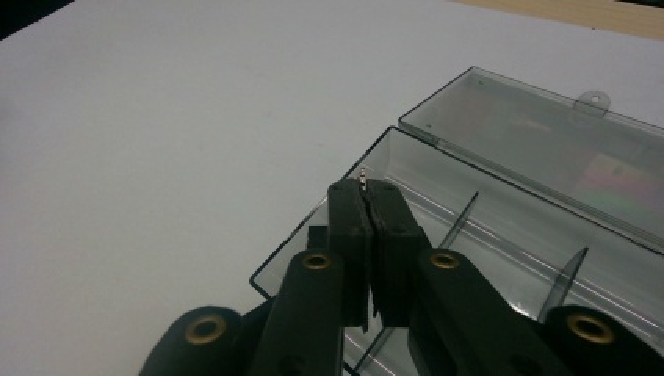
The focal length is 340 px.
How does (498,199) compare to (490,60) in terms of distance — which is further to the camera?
(490,60)

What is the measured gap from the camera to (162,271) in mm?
225

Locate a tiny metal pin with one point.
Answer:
[364, 177]

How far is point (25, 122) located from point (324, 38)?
0.314 metres

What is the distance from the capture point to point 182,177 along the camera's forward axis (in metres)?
0.271

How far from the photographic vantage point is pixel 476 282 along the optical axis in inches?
2.54

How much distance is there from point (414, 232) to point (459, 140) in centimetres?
18.7

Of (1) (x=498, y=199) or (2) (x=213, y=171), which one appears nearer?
(1) (x=498, y=199)

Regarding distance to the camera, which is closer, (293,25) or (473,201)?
(473,201)

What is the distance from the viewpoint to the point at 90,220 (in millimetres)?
258

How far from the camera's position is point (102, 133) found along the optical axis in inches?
12.39

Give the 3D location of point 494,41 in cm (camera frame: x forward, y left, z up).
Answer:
(31.7, -15.2, 13.7)

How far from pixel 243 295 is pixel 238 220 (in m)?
0.055

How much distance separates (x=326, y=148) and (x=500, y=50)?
18.7 cm

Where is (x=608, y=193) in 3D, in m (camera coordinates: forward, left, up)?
(0.212, -0.174, -0.004)

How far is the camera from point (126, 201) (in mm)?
264

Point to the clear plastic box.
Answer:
(501,235)

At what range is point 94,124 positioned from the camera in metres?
0.324

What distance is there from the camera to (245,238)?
232mm
